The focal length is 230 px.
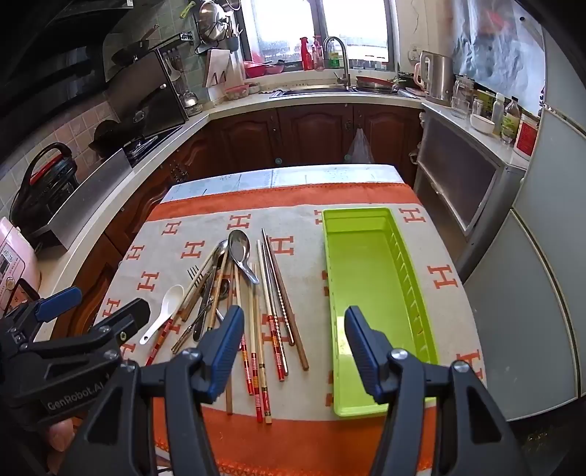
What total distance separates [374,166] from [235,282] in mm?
462

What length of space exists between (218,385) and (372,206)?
427 millimetres

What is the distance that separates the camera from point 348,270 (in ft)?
1.089

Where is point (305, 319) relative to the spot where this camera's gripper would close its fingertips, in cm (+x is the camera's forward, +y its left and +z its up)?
(16.1, -1.4, -5.3)

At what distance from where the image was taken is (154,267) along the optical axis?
387 millimetres

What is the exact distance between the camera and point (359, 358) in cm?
8.9

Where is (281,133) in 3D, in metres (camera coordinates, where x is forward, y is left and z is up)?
(1.004, 0.063, 0.596)

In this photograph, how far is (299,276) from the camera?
1.112 ft

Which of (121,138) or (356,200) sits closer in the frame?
(356,200)

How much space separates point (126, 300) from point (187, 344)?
0.185 m

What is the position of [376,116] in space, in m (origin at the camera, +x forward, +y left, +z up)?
(0.892, -0.402, 0.664)

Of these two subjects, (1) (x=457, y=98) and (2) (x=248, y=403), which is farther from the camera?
(1) (x=457, y=98)

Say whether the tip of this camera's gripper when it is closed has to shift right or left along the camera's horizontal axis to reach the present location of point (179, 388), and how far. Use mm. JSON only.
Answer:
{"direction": "left", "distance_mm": 40}

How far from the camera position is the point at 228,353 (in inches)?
3.54

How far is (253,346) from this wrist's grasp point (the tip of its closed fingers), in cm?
16.9

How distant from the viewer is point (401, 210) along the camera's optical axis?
41.0 cm

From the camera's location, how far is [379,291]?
30.1cm

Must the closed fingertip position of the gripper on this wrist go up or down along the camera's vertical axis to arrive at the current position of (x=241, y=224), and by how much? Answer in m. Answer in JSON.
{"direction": "up", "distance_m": 0.092}

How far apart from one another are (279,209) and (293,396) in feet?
1.126

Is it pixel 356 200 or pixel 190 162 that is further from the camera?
pixel 190 162

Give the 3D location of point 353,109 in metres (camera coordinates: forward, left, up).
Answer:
(0.883, -0.285, 0.683)

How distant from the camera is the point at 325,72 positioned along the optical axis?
1119mm

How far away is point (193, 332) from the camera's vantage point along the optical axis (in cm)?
29.0

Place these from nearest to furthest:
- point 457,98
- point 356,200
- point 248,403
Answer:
point 248,403 < point 356,200 < point 457,98

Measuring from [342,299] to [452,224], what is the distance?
0.758 m

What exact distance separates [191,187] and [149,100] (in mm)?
415

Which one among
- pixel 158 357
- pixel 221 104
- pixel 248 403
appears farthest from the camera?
pixel 221 104
